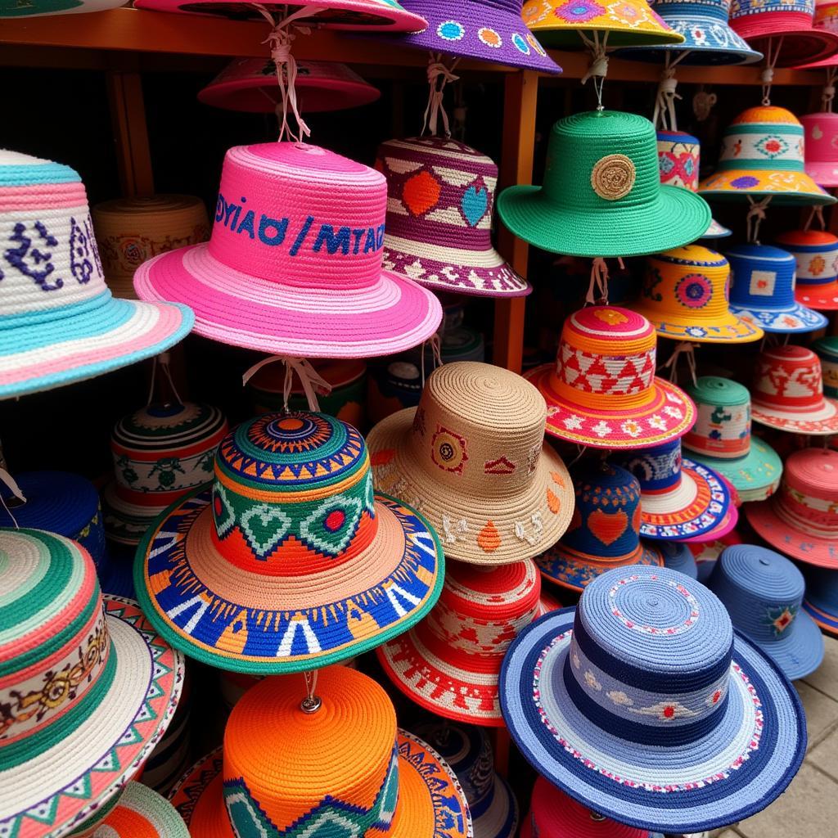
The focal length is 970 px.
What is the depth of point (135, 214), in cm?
119.2
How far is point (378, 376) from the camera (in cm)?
160.2
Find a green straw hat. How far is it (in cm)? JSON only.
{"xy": [603, 193], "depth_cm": 141.2}
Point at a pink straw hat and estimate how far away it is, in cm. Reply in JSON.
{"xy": [295, 260], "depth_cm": 102.9}
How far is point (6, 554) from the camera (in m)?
0.97
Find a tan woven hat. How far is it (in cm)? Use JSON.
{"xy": [476, 463], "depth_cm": 132.9}
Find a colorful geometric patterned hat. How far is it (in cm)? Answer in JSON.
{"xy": [287, 552], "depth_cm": 108.6}
